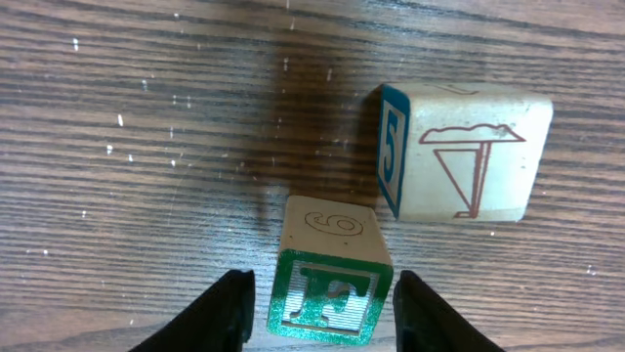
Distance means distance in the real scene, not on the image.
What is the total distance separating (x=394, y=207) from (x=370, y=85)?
3.8 cm

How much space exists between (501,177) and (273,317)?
0.067m

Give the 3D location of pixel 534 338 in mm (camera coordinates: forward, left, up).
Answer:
(132, -93, -68)

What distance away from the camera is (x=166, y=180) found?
0.105 metres

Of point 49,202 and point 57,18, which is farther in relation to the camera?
point 49,202

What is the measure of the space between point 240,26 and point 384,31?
0.040 metres

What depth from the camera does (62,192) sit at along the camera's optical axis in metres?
0.106

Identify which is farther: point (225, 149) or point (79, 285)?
point (79, 285)

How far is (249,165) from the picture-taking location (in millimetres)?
103

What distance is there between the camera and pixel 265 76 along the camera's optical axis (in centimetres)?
9.2

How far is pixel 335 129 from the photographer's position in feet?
0.322

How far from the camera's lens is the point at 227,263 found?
11.7 centimetres

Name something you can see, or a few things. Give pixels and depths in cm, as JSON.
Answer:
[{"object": "red drawing", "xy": [469, 152], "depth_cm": 6.9}]

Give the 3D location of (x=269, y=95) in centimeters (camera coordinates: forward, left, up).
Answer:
(9.4, 1.3, 2.4)

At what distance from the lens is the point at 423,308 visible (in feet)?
0.232

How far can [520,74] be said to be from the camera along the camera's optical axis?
0.301 feet

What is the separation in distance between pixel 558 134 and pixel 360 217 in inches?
2.64
